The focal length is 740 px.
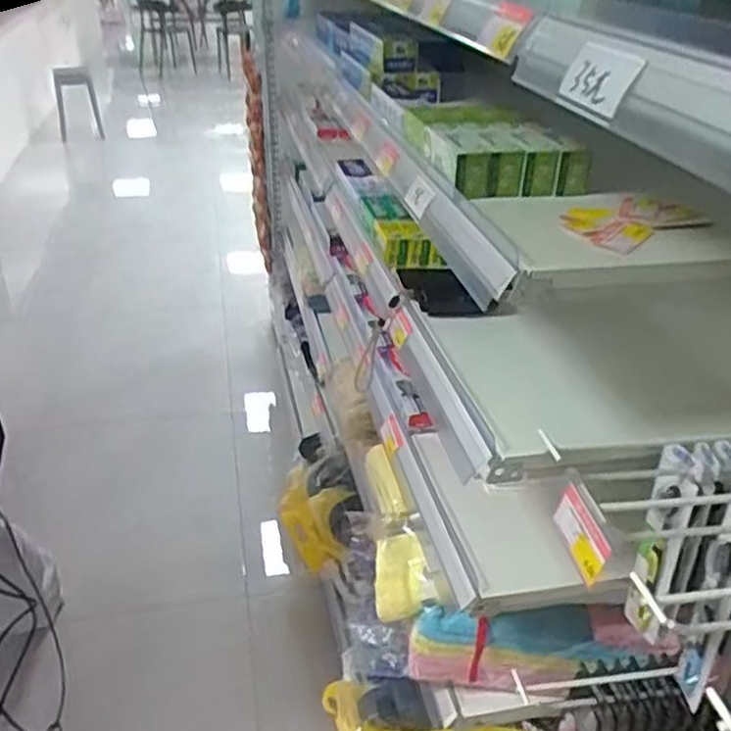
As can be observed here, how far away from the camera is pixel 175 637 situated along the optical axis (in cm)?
180.3

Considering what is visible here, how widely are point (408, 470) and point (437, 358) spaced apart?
0.175 m

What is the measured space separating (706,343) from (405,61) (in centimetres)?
58.3

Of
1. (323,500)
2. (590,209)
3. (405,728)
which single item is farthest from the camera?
(323,500)

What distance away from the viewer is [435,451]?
3.489 feet

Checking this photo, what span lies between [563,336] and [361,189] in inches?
21.20

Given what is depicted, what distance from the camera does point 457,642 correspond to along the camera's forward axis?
37.81 inches

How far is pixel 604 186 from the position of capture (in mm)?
795

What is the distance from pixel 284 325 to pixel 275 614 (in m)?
0.999

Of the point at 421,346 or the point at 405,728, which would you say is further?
the point at 405,728

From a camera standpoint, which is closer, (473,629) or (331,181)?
(473,629)

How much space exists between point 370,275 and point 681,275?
66.9 cm

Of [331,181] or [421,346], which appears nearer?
[421,346]

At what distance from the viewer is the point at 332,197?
4.877ft

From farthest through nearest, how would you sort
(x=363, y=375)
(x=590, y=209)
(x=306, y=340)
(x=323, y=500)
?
(x=306, y=340) → (x=323, y=500) → (x=363, y=375) → (x=590, y=209)

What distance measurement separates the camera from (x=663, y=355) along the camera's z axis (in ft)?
3.361

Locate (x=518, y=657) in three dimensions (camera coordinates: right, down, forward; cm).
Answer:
(20.0, 38.1, 96.5)

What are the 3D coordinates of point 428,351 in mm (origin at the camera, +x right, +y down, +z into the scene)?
(88, -20, 1034)

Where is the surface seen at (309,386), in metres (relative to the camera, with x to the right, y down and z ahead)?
(-0.157, 0.059, 2.064)

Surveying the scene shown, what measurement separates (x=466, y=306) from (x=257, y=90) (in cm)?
133.2

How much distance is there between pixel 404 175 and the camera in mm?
917

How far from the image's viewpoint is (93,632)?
6.024ft

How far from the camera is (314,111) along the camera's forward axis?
1.676 meters
